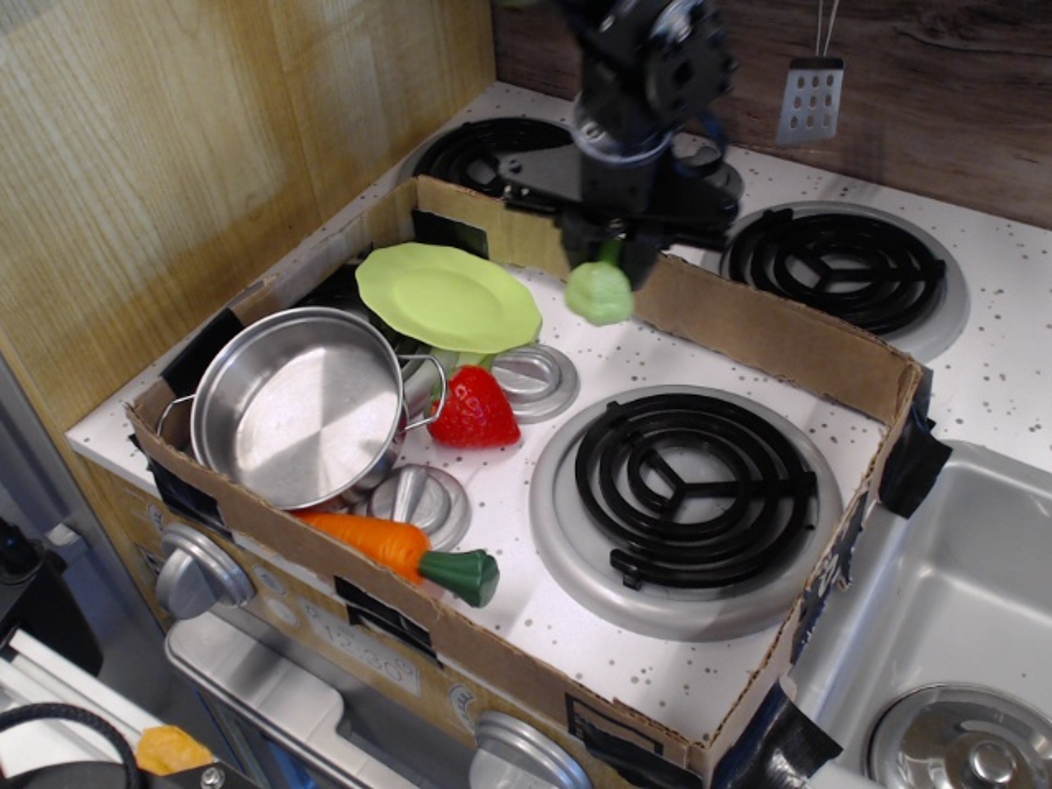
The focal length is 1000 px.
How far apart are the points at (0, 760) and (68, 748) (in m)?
0.02
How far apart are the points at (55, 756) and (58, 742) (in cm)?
0.4
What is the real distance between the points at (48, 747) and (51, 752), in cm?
0.2
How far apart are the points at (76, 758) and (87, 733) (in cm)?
0.7
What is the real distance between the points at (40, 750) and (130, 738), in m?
0.02
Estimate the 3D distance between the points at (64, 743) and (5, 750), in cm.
1.6
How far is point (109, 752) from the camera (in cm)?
26.1
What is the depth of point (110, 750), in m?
0.26
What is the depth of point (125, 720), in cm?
26.6
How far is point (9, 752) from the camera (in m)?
0.26
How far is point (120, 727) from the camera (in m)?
0.27
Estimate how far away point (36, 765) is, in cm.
26.0
